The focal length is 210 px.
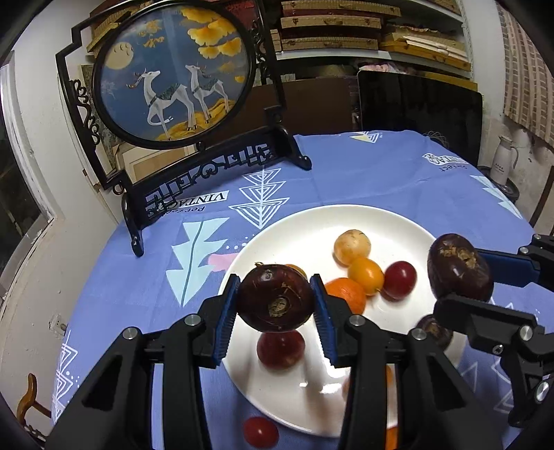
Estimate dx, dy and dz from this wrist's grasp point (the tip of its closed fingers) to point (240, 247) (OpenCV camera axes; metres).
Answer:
(-0.046, -0.007, 0.160)

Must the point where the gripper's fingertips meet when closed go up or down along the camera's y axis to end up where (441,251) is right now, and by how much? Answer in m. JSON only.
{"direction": "up", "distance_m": 0.023}

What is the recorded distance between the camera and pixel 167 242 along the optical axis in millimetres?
328

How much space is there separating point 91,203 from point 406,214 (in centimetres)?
145.9

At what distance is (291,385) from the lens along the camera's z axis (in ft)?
0.478

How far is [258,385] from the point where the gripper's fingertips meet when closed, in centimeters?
9.5

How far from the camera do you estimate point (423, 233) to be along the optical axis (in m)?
0.206

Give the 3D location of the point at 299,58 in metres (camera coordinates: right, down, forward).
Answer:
(0.132, -0.886, 0.852)

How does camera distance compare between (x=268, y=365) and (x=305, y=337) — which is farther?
(x=305, y=337)

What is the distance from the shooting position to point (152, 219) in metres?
0.381

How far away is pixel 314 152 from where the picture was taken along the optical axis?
0.489 metres

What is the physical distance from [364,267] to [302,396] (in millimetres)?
132

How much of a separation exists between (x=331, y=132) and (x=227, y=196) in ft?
2.898

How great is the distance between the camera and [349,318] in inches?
3.00

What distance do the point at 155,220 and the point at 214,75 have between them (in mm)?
302

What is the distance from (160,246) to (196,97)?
27.0cm

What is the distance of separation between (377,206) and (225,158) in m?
0.299

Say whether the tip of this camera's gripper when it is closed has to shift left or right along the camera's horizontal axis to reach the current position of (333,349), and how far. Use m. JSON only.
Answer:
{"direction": "right", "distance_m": 0.022}

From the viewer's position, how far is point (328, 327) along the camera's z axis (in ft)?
0.251

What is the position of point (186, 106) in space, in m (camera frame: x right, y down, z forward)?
(-0.155, -0.214, 0.311)

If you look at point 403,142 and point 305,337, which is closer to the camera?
point 305,337

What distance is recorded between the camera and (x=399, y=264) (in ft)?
0.587

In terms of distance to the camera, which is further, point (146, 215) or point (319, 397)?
point (146, 215)

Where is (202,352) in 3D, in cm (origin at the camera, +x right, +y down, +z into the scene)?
(-2.5, 4.4, 6.2)

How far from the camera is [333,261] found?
0.239 meters

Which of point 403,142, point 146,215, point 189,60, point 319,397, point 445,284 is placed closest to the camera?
point 445,284

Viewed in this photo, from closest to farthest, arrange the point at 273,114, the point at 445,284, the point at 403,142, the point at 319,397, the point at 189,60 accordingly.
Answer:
1. the point at 445,284
2. the point at 319,397
3. the point at 189,60
4. the point at 273,114
5. the point at 403,142
